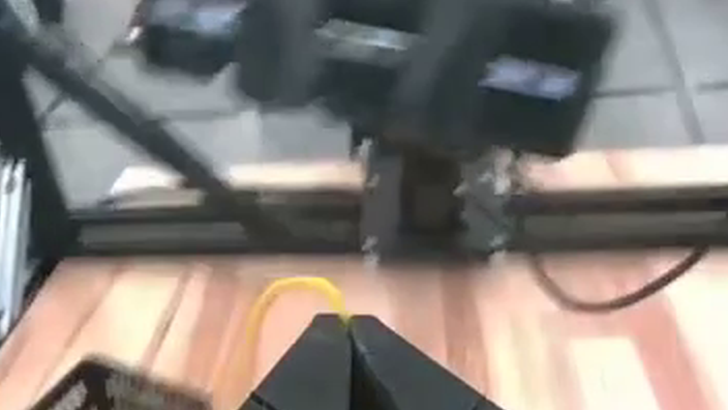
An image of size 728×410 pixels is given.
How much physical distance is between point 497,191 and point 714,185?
7.70 inches

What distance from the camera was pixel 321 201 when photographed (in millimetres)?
665

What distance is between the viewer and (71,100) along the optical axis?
1.780 ft

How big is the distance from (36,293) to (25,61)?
0.21m

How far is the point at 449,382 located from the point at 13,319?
1.864 feet

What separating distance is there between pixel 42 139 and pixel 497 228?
40.3cm

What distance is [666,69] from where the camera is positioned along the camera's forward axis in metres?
3.09

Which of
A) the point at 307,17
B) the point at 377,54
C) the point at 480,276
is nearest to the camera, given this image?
the point at 307,17

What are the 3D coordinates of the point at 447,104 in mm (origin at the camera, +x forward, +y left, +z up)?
(264, -31, 38)

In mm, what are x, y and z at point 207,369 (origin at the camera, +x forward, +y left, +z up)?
(494, 119, -124)

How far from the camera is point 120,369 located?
422 millimetres

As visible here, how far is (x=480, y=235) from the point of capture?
58.6cm

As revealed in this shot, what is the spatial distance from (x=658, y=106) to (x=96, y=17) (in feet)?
8.79

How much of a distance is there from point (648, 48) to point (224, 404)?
3308mm

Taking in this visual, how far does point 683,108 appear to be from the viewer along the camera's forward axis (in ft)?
9.01

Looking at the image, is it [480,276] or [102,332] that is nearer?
[102,332]

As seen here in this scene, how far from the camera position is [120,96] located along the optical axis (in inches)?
21.93

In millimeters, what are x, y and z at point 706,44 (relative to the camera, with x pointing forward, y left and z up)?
(3275, -1546, 729)

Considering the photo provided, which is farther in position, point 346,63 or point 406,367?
point 346,63

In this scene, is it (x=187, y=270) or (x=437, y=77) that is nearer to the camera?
(x=437, y=77)

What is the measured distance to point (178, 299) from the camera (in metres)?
0.57

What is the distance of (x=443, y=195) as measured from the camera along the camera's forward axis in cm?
58.7

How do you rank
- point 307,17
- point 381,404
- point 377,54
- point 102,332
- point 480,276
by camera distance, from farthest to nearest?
point 480,276 → point 102,332 → point 377,54 → point 307,17 → point 381,404
